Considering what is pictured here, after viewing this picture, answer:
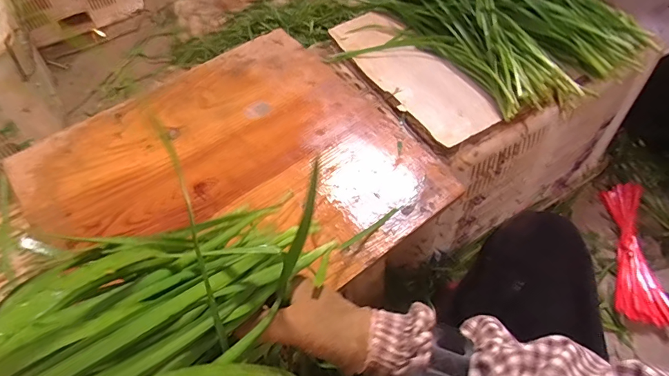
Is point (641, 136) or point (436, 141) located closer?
point (436, 141)

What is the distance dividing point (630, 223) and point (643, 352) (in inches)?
11.64

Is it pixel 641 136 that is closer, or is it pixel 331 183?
pixel 331 183

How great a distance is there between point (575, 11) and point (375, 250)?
22.75 inches

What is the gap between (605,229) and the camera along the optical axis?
102.8 cm

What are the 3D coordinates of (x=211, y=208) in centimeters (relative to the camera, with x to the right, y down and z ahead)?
(-17.2, 2.8, 60.0)

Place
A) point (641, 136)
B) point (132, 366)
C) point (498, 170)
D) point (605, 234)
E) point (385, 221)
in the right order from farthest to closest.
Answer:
point (641, 136), point (605, 234), point (498, 170), point (385, 221), point (132, 366)

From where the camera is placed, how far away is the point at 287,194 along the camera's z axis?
608 millimetres

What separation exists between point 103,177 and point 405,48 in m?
0.57

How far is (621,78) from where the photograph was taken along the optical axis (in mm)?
733

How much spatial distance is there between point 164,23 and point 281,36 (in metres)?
1.02

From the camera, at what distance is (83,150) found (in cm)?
66.0

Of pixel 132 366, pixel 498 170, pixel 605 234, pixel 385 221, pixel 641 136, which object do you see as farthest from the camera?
pixel 641 136

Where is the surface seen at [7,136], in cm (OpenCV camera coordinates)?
(-81.0, -12.8, 106.9)

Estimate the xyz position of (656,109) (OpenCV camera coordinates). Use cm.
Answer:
(80.4, -19.6, 105.7)

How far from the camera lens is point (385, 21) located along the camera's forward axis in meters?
0.87

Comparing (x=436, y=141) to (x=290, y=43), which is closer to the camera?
(x=436, y=141)

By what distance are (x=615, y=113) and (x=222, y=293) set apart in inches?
37.52

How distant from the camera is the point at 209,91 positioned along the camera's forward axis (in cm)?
73.2

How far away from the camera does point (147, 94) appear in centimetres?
72.6

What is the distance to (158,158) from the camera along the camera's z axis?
638 mm

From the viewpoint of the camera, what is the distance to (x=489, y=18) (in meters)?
0.74

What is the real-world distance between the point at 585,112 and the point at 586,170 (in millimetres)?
370
